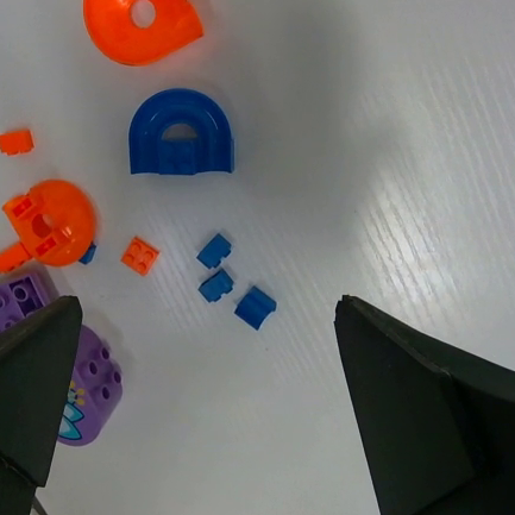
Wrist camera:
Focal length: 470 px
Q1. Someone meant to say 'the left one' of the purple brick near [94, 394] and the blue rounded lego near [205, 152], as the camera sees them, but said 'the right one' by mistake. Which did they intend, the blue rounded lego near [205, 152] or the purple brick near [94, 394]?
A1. The purple brick.

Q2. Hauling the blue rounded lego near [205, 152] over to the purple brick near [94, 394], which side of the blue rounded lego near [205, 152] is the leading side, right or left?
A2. Left.

